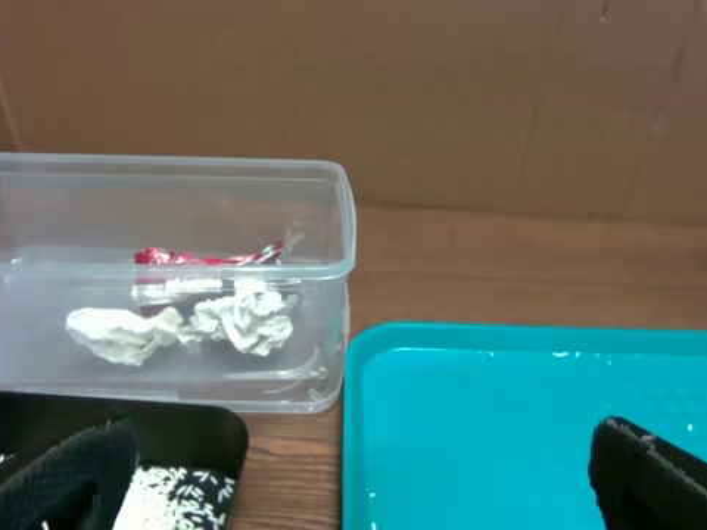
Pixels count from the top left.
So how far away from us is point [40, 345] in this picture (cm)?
29.8 cm

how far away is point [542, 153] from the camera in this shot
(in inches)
22.7 in

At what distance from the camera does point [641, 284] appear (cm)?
47.8 cm

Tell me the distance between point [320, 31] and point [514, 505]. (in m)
0.480 m

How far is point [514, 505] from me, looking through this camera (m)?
0.260 m

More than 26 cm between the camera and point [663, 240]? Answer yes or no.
yes

